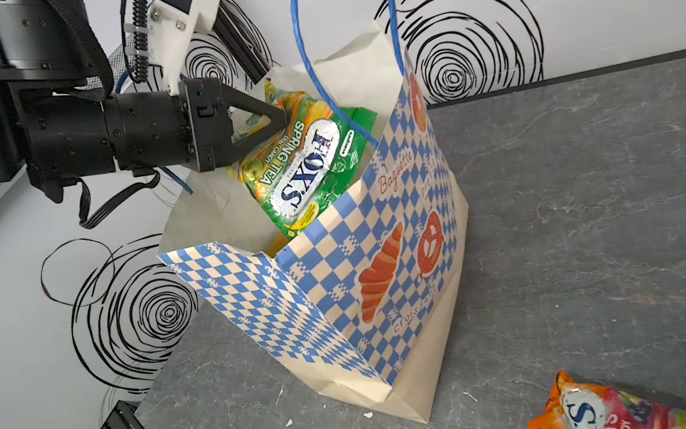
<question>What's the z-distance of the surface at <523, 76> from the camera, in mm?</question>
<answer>648 mm.</answer>
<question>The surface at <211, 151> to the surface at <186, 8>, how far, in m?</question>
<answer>0.105 m.</answer>
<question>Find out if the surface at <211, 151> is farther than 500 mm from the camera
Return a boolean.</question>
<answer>False</answer>
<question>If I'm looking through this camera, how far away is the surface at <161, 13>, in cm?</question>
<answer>28.3 cm.</answer>
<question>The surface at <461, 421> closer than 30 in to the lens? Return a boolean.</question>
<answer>True</answer>
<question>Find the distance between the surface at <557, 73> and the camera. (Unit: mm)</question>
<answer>618 mm.</answer>
